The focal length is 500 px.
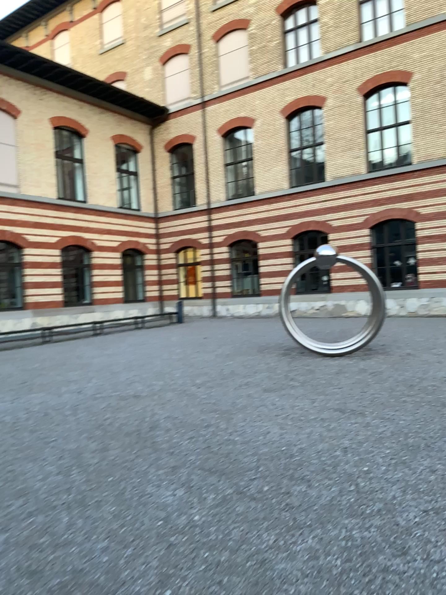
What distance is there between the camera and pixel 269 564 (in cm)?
268

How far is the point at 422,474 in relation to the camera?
12.0ft

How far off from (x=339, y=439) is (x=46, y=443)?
9.29 ft

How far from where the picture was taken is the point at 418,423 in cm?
476

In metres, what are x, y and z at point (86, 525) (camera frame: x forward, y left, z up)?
(3.21, 0.88, -1.52)

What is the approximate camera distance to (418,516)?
3072 millimetres

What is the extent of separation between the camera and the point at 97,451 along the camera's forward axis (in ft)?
15.1

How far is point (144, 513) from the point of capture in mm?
3334

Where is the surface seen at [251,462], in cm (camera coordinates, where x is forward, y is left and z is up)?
(416, -24, -144)

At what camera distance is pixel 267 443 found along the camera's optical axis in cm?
459

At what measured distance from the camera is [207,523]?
3.17 meters

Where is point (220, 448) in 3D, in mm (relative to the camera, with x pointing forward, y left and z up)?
(4535, 12, -1441)

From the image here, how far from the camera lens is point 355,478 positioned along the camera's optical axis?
3.69 metres

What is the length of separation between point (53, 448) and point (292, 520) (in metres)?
2.61
